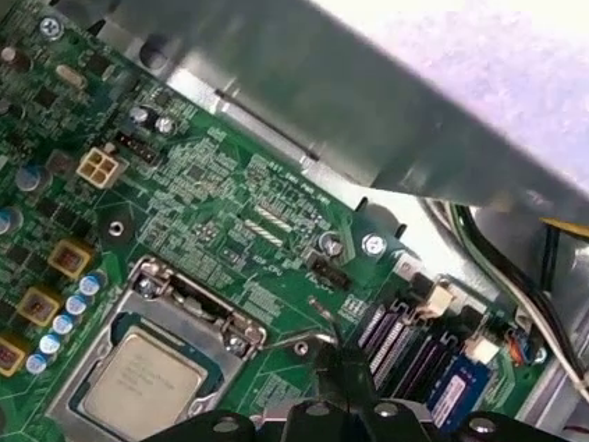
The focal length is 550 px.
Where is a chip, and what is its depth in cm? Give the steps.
Position in the image: (146, 385)
Opposite edges: (115, 433), (171, 348)
Size in the image = √((171 - 115)² + (433 - 348)²) = 102 px
Real size ≈ 3.3 cm
Distance = focal length × real size / size in the image = 550 × 3.3 / 102 = 17.8 cm
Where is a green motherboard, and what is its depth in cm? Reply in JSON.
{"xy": [22, 197], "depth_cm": 18.4}
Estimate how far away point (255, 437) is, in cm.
10.0
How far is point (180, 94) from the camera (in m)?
0.190
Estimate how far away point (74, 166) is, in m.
0.185
